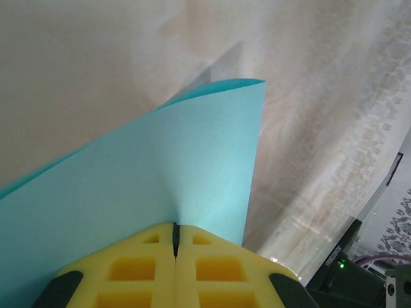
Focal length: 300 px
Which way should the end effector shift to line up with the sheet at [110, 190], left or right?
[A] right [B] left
[B] left
